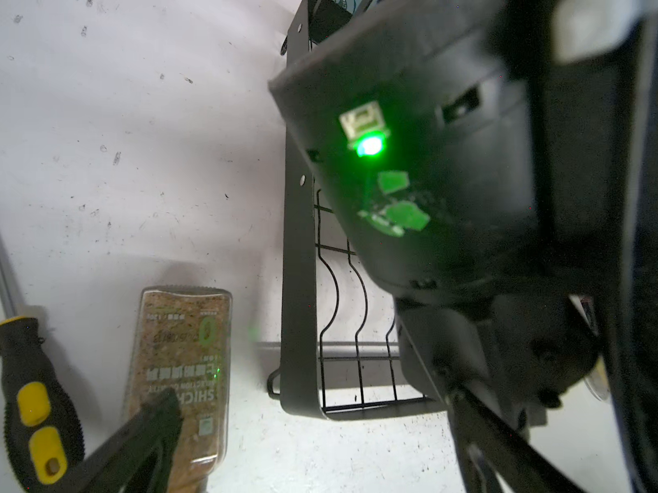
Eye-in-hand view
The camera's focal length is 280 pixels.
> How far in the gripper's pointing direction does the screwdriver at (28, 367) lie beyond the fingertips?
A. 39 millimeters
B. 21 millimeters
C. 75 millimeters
A
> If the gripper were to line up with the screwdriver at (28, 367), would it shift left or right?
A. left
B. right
A
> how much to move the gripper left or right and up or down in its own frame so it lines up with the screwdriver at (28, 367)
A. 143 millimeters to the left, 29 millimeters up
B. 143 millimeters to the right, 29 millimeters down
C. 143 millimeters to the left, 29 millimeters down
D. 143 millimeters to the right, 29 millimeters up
C
